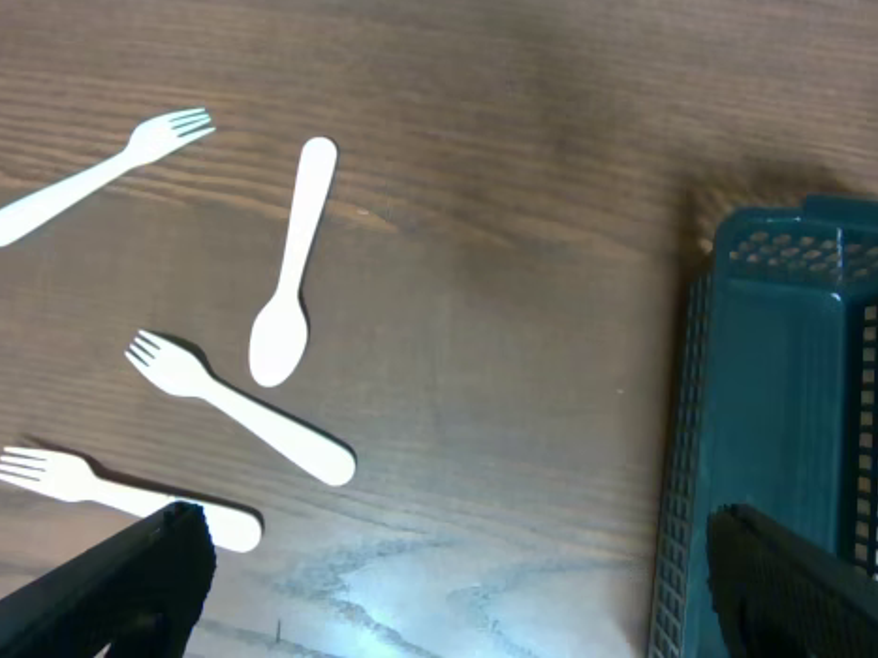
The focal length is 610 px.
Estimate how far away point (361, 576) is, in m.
0.359
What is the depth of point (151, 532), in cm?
8.5
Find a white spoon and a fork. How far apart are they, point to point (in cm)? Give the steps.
White spoon: at (281, 326), depth: about 37.8 cm
Fork: at (175, 128), depth: about 39.7 cm
Offset in the image plane: about 14.9 cm
Depth offset = 39.7 - 37.8 = 1.9 cm
Straight-line distance = sqrt(offset in the image plane^2 + depth offset^2) = sqrt(14.9^2 + 1.9^2) = 15.0 cm
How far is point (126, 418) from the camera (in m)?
0.373
